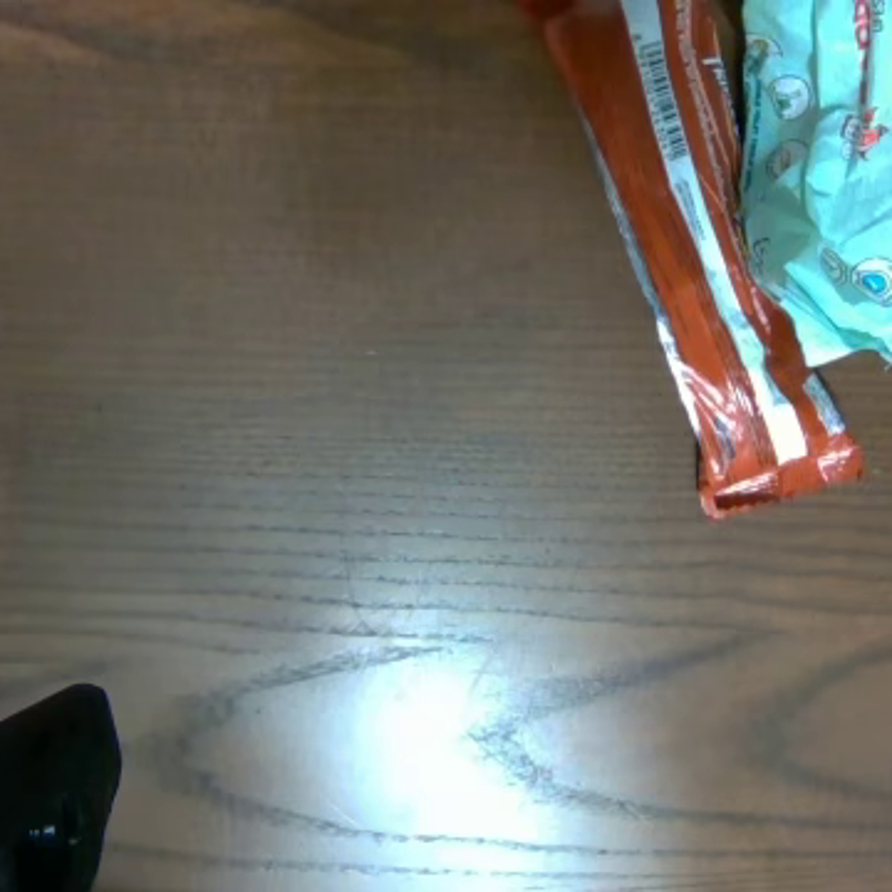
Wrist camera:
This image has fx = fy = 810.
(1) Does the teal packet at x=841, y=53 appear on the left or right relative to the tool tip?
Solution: right
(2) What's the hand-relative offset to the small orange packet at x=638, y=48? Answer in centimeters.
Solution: right: 3.6, up: 7.4 and forward: 16.8
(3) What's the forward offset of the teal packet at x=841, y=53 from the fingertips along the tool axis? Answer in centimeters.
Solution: 15.7
